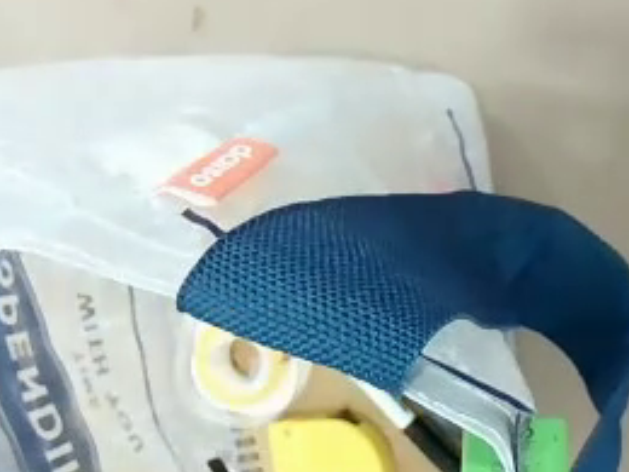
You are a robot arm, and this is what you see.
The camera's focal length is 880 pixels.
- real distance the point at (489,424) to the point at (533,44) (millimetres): 206
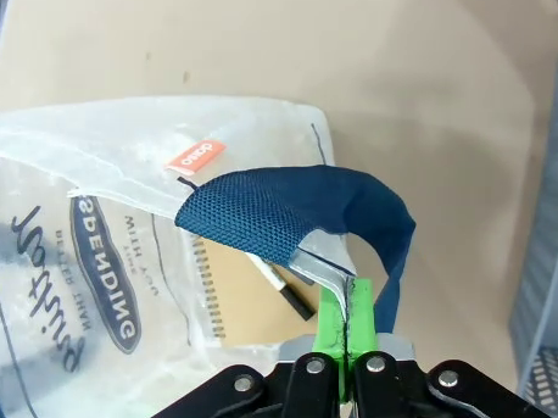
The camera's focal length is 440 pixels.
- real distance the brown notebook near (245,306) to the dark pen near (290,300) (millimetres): 40
